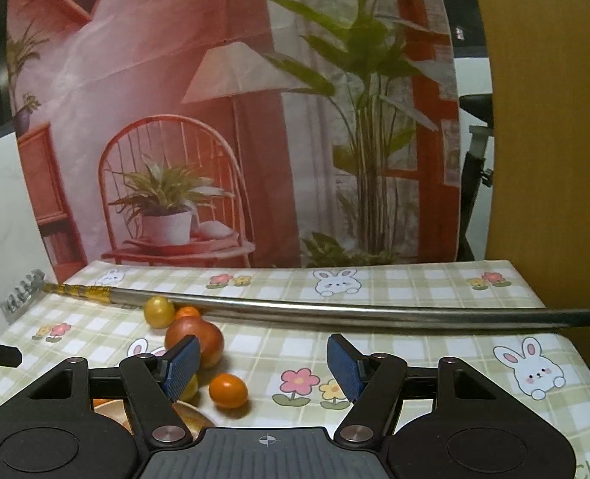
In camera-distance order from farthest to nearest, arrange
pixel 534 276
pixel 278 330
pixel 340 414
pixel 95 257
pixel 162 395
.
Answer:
pixel 95 257, pixel 534 276, pixel 278 330, pixel 340 414, pixel 162 395

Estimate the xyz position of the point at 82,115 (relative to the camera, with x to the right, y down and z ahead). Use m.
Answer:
(-0.551, -0.348, 0.668)

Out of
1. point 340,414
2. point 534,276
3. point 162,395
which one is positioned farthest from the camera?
point 534,276

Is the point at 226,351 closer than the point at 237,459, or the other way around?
the point at 237,459

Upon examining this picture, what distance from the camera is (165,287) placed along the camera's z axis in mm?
540

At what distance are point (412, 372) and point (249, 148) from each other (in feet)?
2.17

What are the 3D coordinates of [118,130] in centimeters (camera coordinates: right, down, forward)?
(-43.5, -28.5, 68.4)

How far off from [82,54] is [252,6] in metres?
0.47

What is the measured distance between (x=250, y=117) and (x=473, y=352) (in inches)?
23.79

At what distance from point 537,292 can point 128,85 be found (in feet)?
3.15

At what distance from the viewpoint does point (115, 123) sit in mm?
677

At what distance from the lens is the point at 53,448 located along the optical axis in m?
0.04

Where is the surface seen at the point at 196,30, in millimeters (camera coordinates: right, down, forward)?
(-204, -477, 583)

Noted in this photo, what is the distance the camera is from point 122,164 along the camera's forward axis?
71.9cm

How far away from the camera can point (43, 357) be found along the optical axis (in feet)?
1.15

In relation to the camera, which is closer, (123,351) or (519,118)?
(123,351)

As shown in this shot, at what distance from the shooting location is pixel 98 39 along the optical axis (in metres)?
0.59

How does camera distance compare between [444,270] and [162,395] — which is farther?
[444,270]

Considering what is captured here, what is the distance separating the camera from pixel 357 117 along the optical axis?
63.7 cm

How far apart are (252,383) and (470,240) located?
915 mm

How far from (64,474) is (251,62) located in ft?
2.35

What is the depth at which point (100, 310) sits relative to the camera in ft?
1.56

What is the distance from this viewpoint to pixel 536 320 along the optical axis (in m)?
0.31
